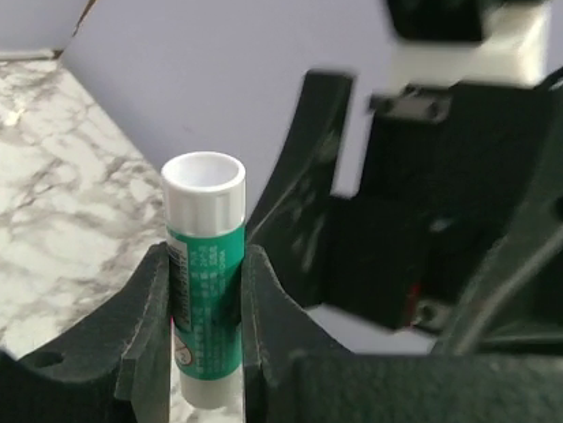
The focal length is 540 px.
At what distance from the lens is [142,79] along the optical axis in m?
0.869

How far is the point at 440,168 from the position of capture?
0.677 ft

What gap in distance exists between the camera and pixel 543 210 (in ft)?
0.524

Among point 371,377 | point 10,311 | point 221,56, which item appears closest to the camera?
point 371,377

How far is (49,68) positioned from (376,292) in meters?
0.784

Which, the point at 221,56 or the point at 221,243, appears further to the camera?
the point at 221,56

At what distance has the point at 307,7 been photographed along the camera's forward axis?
2.471ft

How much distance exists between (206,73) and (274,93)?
118 millimetres

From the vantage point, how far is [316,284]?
231 mm

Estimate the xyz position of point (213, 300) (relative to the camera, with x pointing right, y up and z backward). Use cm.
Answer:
(-1.7, -2.2, -13.0)

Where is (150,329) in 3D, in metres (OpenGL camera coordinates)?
(-0.021, -0.019, -0.087)

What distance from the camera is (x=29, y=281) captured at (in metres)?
0.546

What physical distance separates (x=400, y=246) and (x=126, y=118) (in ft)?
2.498

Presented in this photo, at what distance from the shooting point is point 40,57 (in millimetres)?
834

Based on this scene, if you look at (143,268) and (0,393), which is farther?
(143,268)

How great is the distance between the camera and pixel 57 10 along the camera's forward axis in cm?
82.1

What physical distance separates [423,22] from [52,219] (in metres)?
0.538

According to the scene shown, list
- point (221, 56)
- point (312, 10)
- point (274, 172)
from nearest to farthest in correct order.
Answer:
point (274, 172)
point (312, 10)
point (221, 56)

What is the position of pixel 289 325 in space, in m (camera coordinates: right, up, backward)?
(0.001, -0.019, -0.090)

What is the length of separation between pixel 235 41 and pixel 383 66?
22.6cm

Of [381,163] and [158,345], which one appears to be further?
[381,163]

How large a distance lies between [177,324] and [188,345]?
0.092ft

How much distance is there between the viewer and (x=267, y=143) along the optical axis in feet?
2.706
